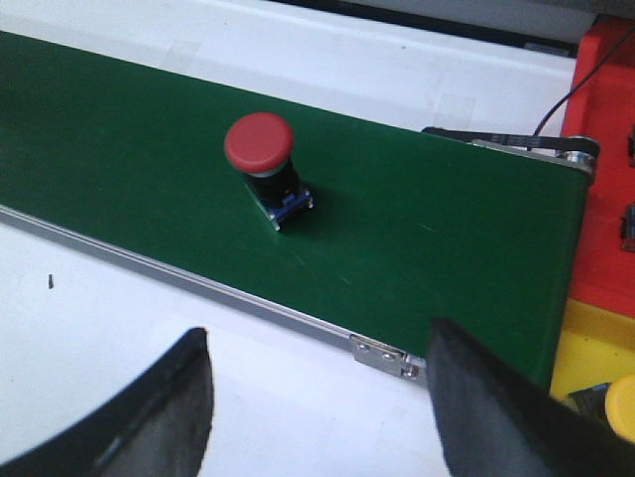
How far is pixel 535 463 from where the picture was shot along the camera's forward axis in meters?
0.07

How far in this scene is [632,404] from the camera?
0.25 meters

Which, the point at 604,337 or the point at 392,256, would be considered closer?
the point at 392,256

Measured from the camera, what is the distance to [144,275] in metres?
0.40

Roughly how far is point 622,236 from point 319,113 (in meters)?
0.23

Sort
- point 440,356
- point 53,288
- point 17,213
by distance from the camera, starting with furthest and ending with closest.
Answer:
1. point 53,288
2. point 17,213
3. point 440,356

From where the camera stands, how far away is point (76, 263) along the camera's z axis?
405 mm

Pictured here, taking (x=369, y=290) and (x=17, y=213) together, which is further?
(x=17, y=213)

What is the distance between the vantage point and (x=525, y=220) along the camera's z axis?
0.30m

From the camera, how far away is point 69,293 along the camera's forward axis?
39.5cm

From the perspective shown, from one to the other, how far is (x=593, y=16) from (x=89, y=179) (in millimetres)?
415

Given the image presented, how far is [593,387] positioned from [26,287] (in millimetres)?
417

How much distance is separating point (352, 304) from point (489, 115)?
0.23 meters

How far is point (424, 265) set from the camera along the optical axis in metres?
0.30

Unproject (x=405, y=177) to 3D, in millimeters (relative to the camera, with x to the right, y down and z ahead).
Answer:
(60, -33, 324)

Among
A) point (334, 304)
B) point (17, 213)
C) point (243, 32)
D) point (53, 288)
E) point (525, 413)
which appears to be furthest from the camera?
point (243, 32)

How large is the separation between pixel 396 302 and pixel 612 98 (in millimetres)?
278

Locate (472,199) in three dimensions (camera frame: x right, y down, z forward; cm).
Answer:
(10.1, -1.8, 31.2)

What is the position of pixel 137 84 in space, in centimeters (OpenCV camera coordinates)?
(-13.8, -11.1, 38.4)

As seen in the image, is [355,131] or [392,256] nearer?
[392,256]

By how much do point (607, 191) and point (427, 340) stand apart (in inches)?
8.13

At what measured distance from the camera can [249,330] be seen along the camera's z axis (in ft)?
1.21

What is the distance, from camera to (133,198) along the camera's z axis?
34.1 cm
